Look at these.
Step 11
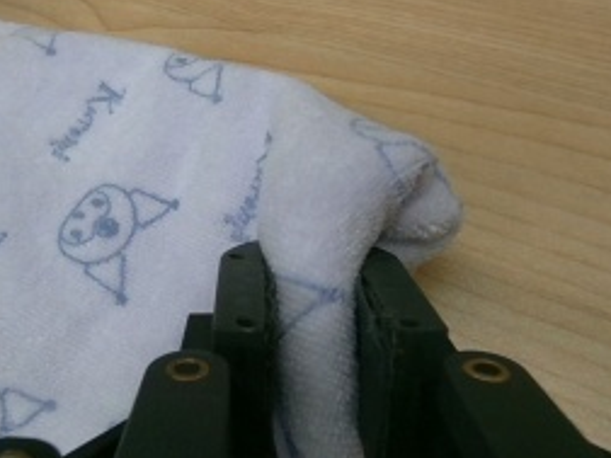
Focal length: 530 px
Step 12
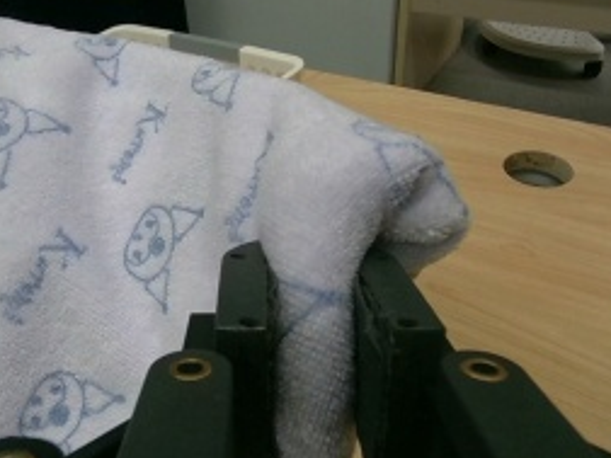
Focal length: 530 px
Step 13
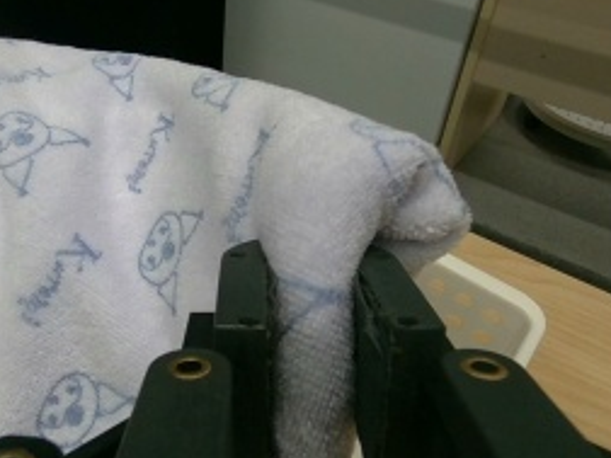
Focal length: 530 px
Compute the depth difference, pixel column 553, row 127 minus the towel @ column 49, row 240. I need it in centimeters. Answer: Estimated 158.5 centimeters.
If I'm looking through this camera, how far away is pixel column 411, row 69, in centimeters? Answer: That's 134.2 centimeters.
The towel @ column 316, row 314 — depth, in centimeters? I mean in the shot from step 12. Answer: 8.4 centimeters.
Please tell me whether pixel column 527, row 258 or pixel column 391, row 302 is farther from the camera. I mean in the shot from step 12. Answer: Pixel column 527, row 258.
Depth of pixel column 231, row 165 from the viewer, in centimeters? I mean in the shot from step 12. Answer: It's about 10.9 centimeters away.
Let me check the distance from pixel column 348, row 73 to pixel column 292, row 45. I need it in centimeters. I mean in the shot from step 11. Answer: Around 2.3 centimeters, point to point.
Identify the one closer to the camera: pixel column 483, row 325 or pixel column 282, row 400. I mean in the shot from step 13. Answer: Pixel column 282, row 400.
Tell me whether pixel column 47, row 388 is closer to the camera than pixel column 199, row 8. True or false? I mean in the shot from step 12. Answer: True
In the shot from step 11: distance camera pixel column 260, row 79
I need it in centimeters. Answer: Estimated at 11.5 centimeters.
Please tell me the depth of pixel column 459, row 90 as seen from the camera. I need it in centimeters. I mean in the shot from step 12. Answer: Maybe 173.3 centimeters.
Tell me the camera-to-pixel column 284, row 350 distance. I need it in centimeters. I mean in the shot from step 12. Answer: That's 8.5 centimeters.
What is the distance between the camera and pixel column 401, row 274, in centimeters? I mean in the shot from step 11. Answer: Approximately 8.3 centimeters.
